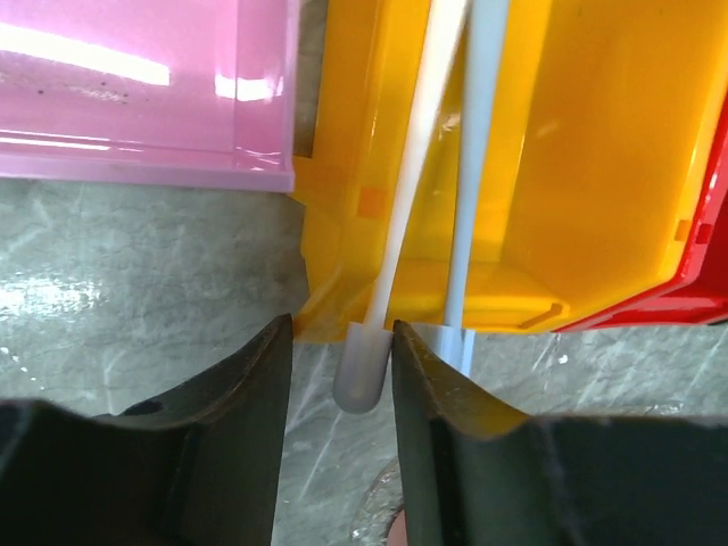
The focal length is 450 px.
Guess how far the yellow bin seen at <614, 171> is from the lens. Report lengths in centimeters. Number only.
16.4
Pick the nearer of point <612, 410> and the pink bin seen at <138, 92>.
pink bin seen at <138, 92>
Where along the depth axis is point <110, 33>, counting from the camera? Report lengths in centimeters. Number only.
13.4
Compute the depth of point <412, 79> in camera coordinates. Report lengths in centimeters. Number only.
11.2
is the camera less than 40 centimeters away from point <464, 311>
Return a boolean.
True
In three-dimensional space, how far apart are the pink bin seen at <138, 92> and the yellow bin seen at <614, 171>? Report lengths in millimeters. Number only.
168
